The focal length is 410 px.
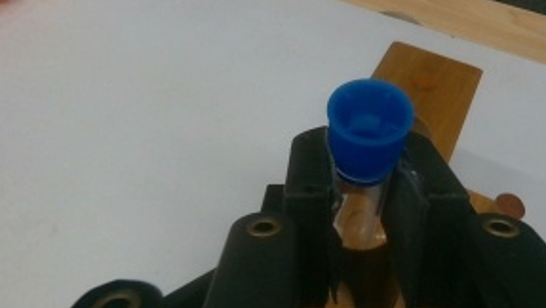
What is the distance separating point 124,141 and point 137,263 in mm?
76

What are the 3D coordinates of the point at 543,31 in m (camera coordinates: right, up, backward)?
(0.223, 0.101, -0.315)

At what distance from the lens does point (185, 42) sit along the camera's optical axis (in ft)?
0.962

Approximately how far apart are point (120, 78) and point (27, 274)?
0.128 m

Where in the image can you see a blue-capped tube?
(368, 128)

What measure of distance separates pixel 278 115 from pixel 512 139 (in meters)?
0.138

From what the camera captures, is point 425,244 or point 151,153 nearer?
point 425,244

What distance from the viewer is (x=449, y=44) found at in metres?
0.280

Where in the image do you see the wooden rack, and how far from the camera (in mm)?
(429,80), 138 mm

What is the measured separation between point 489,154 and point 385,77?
11.9 centimetres

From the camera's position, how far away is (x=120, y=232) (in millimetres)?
207

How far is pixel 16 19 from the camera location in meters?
0.317

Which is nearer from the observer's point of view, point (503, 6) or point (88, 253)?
point (88, 253)

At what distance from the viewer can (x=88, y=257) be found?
0.657ft

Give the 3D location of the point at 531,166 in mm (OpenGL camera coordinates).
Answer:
(143, -7, -214)

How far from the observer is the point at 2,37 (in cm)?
30.5

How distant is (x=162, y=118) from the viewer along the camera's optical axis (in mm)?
250

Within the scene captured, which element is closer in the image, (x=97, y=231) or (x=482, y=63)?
(x=97, y=231)

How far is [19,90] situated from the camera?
0.890ft
